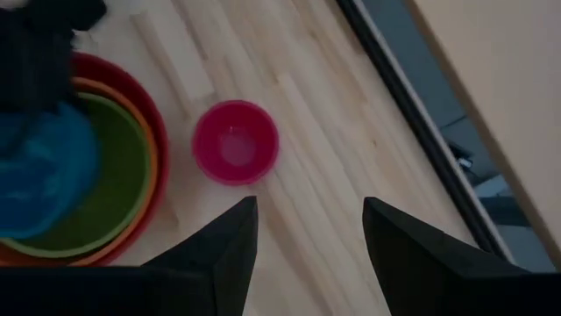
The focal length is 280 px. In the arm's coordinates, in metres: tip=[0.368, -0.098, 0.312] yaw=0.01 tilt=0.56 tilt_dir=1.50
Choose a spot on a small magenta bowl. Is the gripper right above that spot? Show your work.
Small magenta bowl: pixel (234, 143)
Spot straight below the gripper: (278, 213)
Gap right in the image ≈ -0.068 m
Gap up in the image ≈ 0.105 m
Image right, in the arm's axes = (cos(yaw), sin(yaw)) = (cos(0.01), sin(0.01)) = (1.000, 0.010)
Image up, in the arm's axes = (-sin(yaw), cos(yaw)) = (-0.010, 1.000)
Move = gap right × image right + gap up × image up = -0.068 × (1.000, 0.010) + 0.105 × (-0.010, 1.000) = (-0.069, 0.104) m
New position = tip + move = (0.368, -0.098) + (-0.069, 0.104) = (0.299, 0.006) m
Length of the move = √((-0.069)² + 0.104²) = 0.125 m
Lined up (within 0.02 m)? 0.125 ≥ 0.02, so no
